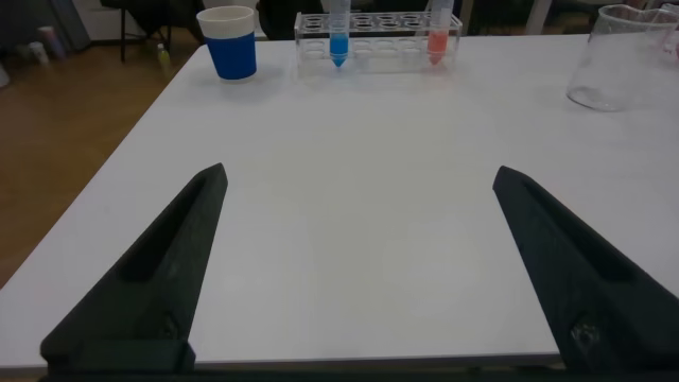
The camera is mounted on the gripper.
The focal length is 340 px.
Query: Is the surface at (241, 352) nearer the camera than the surface at (598, 207), or is it the reverse?
Result: the surface at (241, 352)
Query: Which one is closer to the lens, the surface at (525, 293) or the surface at (609, 109), in this image?
Result: the surface at (525, 293)
Query: Depth reading at the surface at (481, 323)?
Result: 23.1 centimetres
Query: Find the depth of the surface at (414, 361).
Result: 21.5 centimetres
Query: Depth to the surface at (309, 326), please.
Result: 23.1 centimetres
